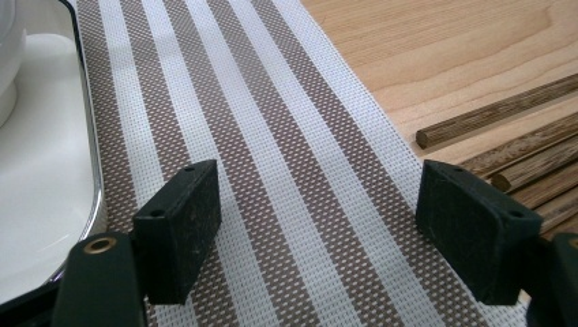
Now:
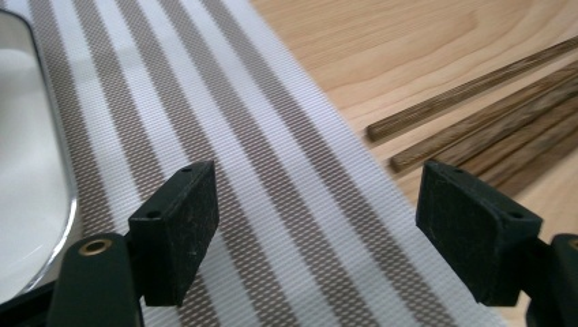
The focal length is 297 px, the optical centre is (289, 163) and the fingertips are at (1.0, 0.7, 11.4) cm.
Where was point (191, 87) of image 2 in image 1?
[229, 79]
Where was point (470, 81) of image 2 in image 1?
[543, 85]
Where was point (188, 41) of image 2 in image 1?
[228, 31]
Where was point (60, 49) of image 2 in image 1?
[101, 35]
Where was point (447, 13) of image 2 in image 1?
[514, 9]
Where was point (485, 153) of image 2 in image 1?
[562, 172]
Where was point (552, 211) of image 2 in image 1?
out of view
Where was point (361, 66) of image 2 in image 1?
[414, 65]
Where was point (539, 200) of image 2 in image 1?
out of view
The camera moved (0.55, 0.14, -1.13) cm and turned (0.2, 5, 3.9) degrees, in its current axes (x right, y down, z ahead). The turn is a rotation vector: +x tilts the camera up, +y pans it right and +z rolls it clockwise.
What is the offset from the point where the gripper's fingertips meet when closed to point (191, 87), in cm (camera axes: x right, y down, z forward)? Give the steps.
In image 1: (229, 79)
Lens distortion: small
With the camera's turn undone = (229, 79) rotated by (-0.2, -5, -3.9) degrees = (196, 83)
Disparity in x = 196 − 191 = 5 px, too small to triangulate
Depth by eye ≈ 14.6 cm
Right of the camera = (x − centre x) × depth / focal length = (191 − 289) × 14.6 / 297 = -4.8 cm
Down from the camera = (y − centre y) × depth / focal length = (87 − 163) × 14.6 / 297 = -3.7 cm
Offset = (right, down, depth) − fingertips = (-4.8, -3.7, 14.6) − (1.0, 0.7, 11.4) = (-5.8, -4.4, 3.2) cm
Would the fingertips close on that exact spot? no
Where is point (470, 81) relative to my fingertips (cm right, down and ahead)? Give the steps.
In image 1: (543, 85)
Lens distortion: small
With the camera's turn undone = (543, 85) rotated by (-0.2, -5, -3.9) degrees = (496, 76)
Disparity in x = 496 − 470 = 26 px
Pixels from centre = 496 − 289 = 207 px
Depth = (focal length × move right − pixels from centre × move ahead) / disparity = (297 × 0.55 − 207 × (-1.13)) / 26 = (163.35 − (-233.91)) / 26 = 397.26 / 26 = 15.3 cm
Right of the camera ≈ 9.5 cm
Down from the camera ≈ -4.3 cm
Offset = (right, down, depth) − fingertips = (9.5, -4.3, 15.3) − (1.0, 0.7, 11.4) = (8.5, -5.0, 3.9) cm
Would the fingertips close on that exact spot? no
